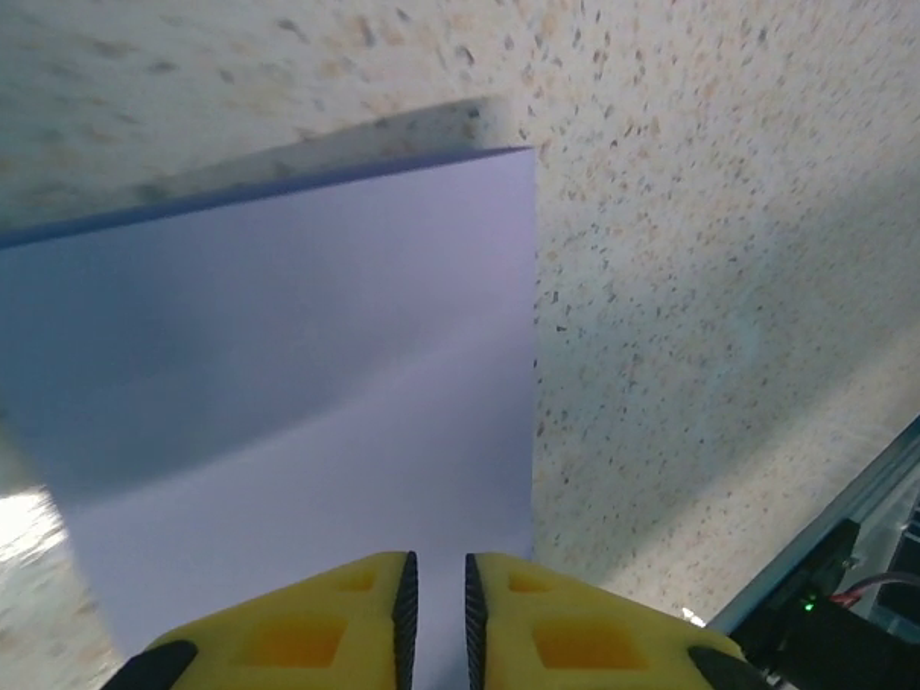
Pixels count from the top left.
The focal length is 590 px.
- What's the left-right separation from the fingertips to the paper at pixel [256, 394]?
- left 3.3 cm
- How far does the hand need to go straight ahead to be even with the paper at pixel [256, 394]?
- ~2.4 cm
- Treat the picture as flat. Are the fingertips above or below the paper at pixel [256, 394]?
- below
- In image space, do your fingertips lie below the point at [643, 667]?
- no
